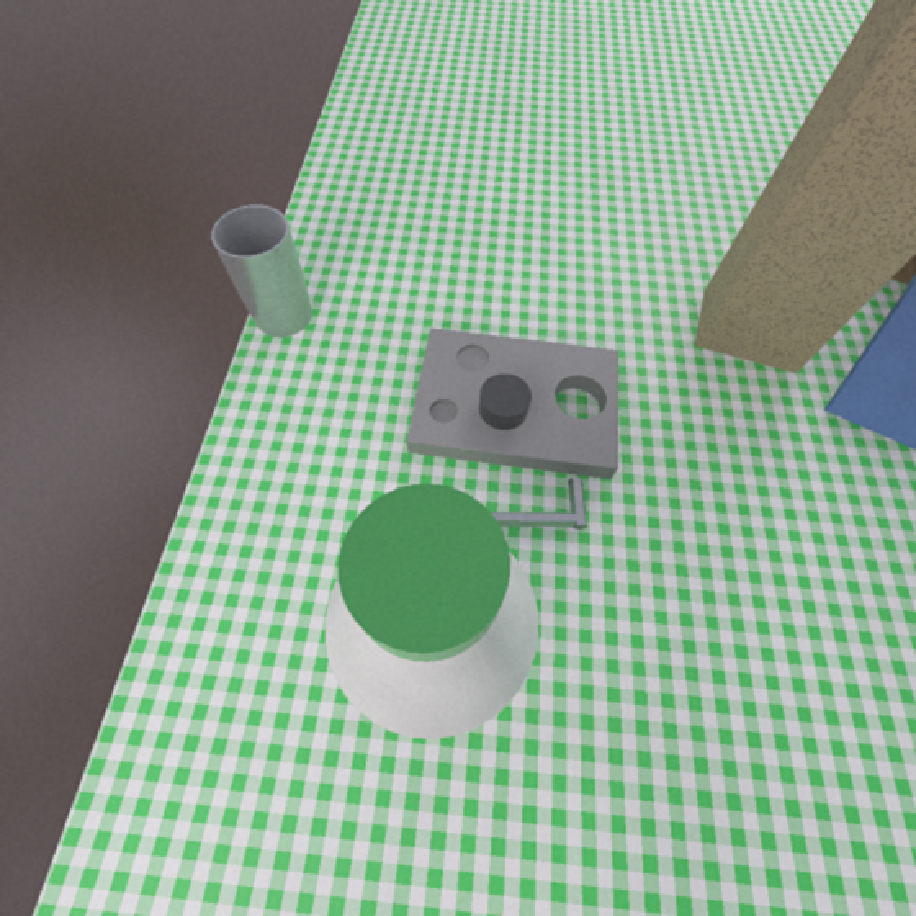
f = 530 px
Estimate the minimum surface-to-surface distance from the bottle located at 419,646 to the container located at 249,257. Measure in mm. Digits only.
189
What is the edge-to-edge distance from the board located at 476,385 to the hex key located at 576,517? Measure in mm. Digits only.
5
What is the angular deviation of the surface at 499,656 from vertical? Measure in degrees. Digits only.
23
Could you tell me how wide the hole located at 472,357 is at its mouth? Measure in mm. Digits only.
20
